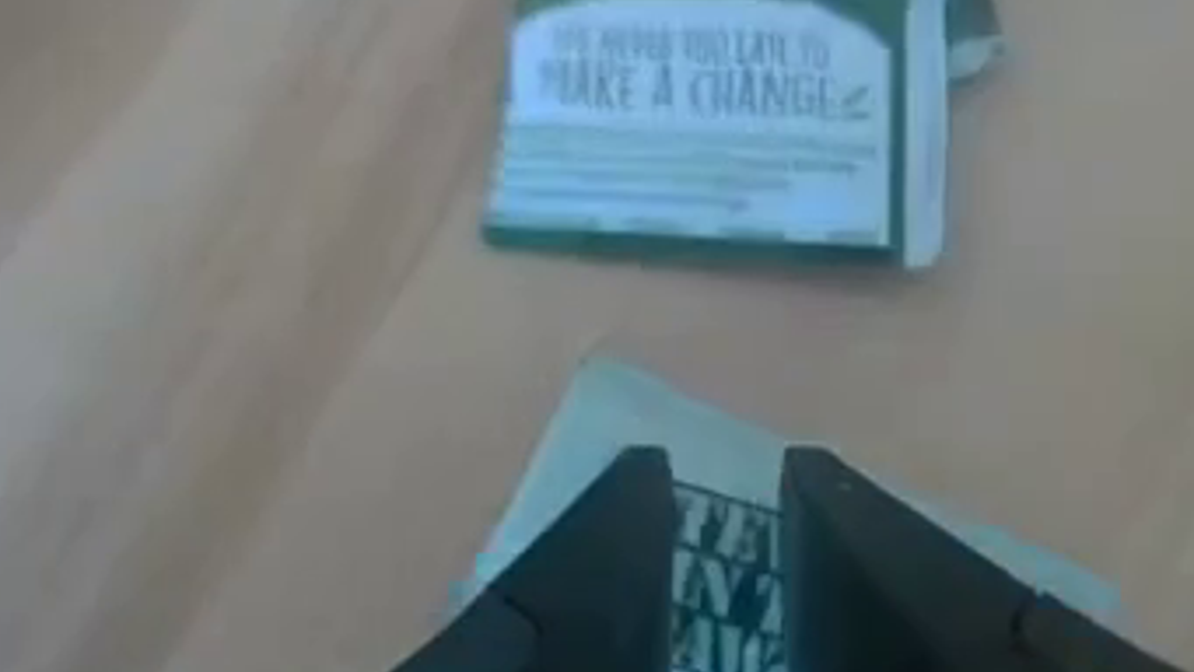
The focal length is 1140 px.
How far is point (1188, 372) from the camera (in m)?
0.123
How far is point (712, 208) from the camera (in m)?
0.130
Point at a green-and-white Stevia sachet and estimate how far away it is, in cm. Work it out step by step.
Position in the image: (730, 110)
Endpoints: (510, 98), (948, 116)
Span in pixels = sqrt((948 - 510)^2 + (116 - 98)^2) = 438 px
True span ≈ 5.1 cm
Distance = focal length * true span / span in pixels = 1140 * 5.1 / 438 = 13.3 cm
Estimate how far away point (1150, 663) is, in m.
0.067
